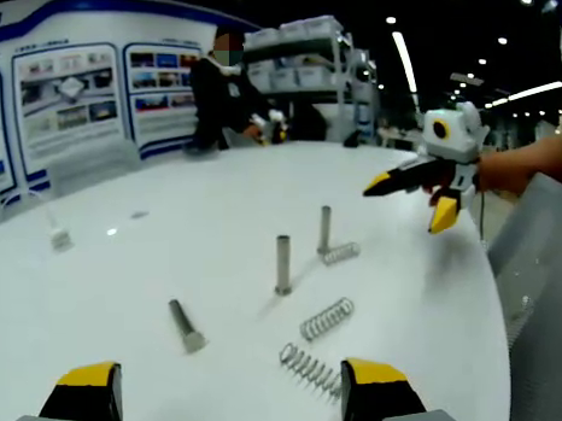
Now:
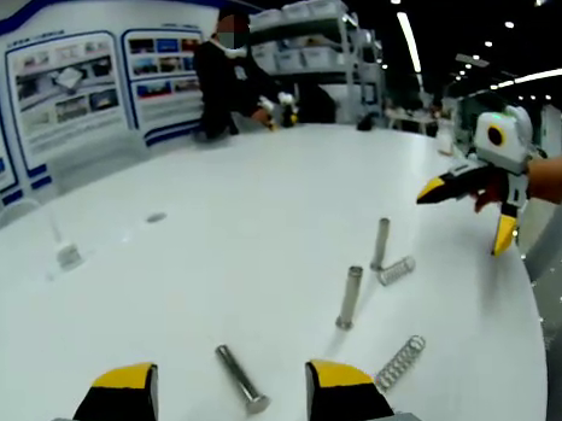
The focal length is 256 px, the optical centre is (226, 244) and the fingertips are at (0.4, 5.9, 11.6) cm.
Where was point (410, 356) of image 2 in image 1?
[338, 316]
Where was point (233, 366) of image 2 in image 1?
[180, 313]
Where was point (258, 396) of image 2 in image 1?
[194, 332]
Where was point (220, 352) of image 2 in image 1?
[171, 304]
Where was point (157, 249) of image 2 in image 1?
[136, 241]
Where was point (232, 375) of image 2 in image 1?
[178, 320]
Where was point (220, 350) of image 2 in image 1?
[171, 303]
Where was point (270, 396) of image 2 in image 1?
[208, 337]
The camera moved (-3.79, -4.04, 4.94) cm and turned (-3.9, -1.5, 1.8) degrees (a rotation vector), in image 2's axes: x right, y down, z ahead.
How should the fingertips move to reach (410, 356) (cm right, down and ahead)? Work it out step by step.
Match in image 1: (338, 316)
Lens distortion: too large to triangulate
Estimated depth ≈ 14.8 cm
Right of the camera ≈ 14.4 cm
Down from the camera ≈ 8.7 cm
Offset = (right, down, depth) - fingertips = (14.4, 8.7, 14.8) - (0.4, 5.9, 11.6) = (14.0, 2.8, 3.2) cm
Between the fingers? no
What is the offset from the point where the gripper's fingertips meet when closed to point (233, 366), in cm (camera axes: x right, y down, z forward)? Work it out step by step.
Match in image 1: (180, 313)
Lens distortion: too large to triangulate
Estimated depth ≈ 16.7 cm
Right of the camera ≈ 0.5 cm
Down from the camera ≈ 8.6 cm
Offset = (right, down, depth) - fingertips = (0.5, 8.6, 16.7) - (0.4, 5.9, 11.6) = (0.1, 2.7, 5.1) cm
Between the fingers? no
